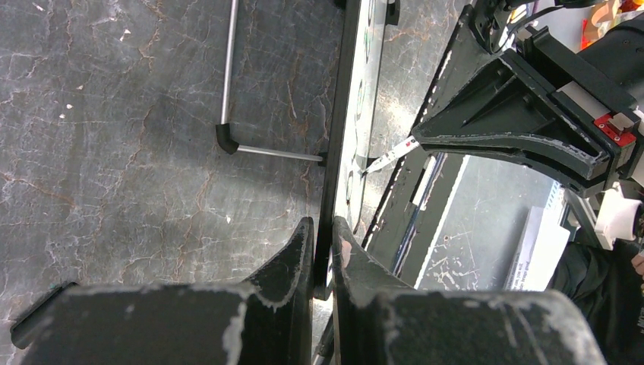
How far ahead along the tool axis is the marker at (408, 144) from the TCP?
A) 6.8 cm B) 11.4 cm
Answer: B)
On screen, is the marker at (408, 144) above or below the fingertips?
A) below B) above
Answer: B)
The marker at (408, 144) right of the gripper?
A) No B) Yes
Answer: B)
